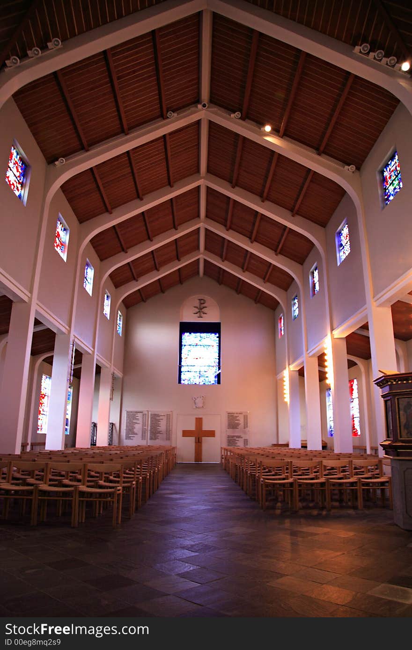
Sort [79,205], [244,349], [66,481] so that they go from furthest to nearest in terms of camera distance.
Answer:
[244,349]
[79,205]
[66,481]

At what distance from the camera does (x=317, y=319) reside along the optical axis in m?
14.0

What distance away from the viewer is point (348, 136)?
32.8ft

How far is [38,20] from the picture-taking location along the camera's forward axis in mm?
7449

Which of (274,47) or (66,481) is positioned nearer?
(66,481)

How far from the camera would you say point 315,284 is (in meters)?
14.6

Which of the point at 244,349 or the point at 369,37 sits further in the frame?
the point at 244,349

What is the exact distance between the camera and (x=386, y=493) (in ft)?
30.4

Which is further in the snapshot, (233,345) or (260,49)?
(233,345)

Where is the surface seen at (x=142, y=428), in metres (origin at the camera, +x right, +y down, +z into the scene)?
(-2.79, 4.54, 19.70)

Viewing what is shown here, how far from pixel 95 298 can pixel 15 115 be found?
23.7ft

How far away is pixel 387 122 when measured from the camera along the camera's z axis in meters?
9.09

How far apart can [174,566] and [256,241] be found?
45.6 ft

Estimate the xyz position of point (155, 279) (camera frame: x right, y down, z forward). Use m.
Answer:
(-2.16, -1.94, 19.08)

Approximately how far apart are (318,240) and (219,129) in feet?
13.9

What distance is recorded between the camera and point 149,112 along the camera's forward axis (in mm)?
10805

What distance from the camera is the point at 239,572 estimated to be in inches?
130

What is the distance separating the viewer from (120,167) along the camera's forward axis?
40.3 feet

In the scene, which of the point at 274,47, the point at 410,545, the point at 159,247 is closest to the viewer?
the point at 410,545

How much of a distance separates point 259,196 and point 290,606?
1270 cm

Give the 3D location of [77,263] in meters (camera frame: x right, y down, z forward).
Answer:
(-3.74, -1.78, 13.09)

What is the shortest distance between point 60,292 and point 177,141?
208 inches

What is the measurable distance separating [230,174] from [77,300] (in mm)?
6083
